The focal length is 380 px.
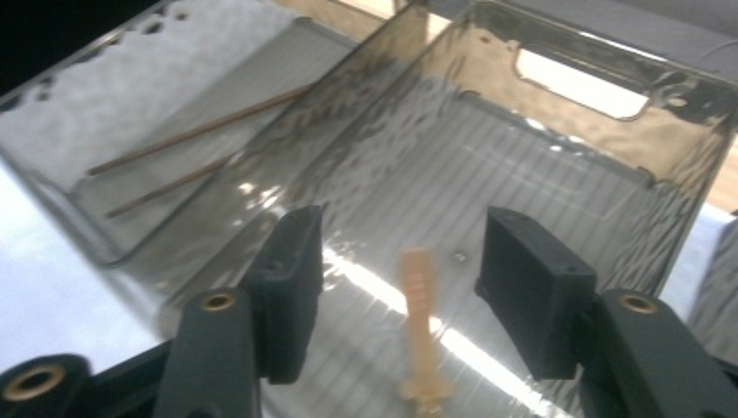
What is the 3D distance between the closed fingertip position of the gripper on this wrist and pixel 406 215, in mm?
142

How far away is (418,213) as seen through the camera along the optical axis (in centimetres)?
25.3

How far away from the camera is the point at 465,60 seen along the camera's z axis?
0.895ft

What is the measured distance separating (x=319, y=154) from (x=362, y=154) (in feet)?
0.135

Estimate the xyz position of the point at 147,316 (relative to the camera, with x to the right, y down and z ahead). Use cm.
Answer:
(-13.8, 6.7, 23.5)

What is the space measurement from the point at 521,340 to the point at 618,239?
191mm

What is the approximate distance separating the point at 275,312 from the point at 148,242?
0.131 m

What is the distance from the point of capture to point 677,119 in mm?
216

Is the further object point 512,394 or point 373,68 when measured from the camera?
point 373,68

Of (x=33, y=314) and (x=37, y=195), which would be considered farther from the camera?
(x=33, y=314)

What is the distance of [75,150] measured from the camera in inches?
10.88

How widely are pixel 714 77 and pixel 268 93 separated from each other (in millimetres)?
292

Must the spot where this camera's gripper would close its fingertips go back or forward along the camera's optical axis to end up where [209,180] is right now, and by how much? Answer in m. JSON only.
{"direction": "forward", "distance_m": 0.075}

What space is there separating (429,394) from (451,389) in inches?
0.48

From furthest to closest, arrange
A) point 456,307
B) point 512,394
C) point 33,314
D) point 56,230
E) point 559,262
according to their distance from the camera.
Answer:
point 56,230 → point 33,314 → point 456,307 → point 512,394 → point 559,262

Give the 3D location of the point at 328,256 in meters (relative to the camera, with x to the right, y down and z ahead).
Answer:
(-0.026, 0.031, 0.243)

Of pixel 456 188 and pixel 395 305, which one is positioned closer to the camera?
pixel 395 305

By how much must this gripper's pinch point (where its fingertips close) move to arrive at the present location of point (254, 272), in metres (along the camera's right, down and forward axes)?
(-0.031, 0.006, -0.037)

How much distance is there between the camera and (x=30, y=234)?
0.272 meters

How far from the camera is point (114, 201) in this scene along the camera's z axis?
0.915ft

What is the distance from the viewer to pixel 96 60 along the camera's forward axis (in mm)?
254

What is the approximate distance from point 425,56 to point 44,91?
0.799 feet

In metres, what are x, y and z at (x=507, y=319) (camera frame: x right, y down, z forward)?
(0.032, 0.026, 0.088)

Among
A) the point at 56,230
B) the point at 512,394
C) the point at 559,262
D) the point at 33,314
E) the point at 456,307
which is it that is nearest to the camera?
the point at 559,262

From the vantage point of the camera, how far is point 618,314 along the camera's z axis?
0.061m

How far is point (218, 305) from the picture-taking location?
0.069 metres

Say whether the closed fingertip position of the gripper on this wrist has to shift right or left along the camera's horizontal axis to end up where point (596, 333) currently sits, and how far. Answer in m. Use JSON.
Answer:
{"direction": "right", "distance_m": 0.031}
